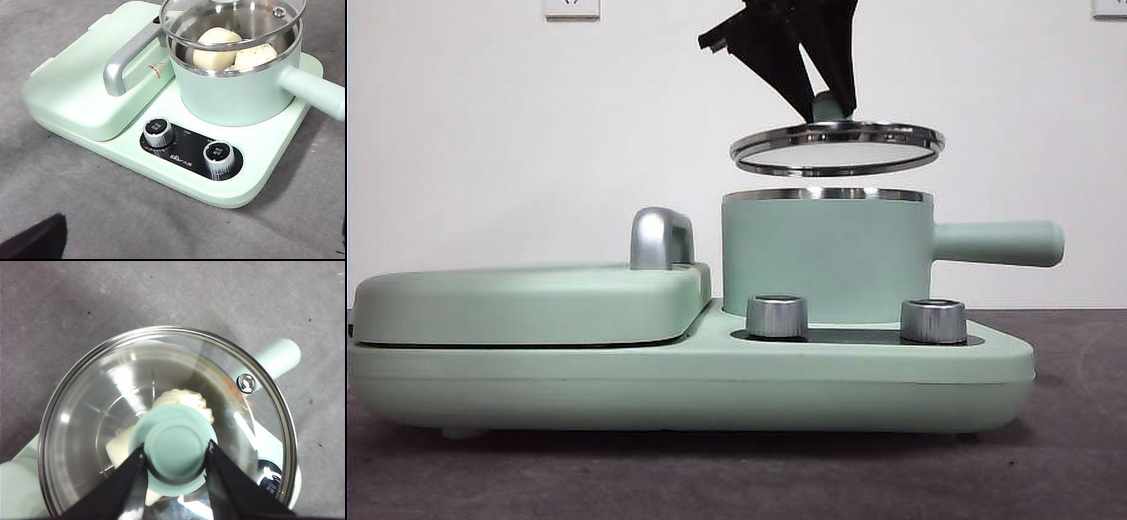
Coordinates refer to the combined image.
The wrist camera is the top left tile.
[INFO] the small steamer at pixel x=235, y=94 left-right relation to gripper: right
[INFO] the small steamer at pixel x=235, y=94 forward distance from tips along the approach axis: 0.291 m
